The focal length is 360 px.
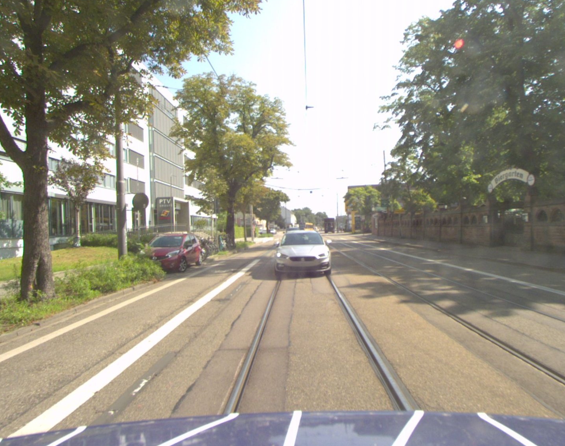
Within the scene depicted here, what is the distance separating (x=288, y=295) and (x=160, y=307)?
2.87 meters

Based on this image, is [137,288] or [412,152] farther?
[412,152]

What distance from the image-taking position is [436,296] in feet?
25.6

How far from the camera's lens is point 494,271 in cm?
1176

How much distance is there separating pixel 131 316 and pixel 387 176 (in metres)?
38.6

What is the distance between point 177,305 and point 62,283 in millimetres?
2873

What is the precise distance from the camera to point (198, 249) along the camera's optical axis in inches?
647

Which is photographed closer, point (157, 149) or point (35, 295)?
point (35, 295)

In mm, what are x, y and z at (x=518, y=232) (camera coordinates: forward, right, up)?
(17743, 12021, -494)

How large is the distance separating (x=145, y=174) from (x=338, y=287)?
37562mm

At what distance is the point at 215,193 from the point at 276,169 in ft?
15.2

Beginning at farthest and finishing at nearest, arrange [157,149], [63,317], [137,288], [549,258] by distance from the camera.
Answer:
[157,149] → [549,258] → [137,288] → [63,317]

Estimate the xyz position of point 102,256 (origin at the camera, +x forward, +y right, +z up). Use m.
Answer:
(19.79, -9.66, -1.84)

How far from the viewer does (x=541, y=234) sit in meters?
15.0

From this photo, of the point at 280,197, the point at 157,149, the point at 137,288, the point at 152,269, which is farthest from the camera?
the point at 280,197

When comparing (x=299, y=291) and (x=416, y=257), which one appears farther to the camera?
(x=416, y=257)

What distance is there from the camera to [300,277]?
455 inches

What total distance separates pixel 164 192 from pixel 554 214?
1619 inches

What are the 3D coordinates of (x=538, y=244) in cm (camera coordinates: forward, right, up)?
(1525, 1127, -93)

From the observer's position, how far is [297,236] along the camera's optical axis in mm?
13043

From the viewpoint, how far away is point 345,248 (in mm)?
26212

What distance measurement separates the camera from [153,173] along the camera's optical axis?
43604 millimetres

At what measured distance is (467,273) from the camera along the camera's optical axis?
11.1 meters
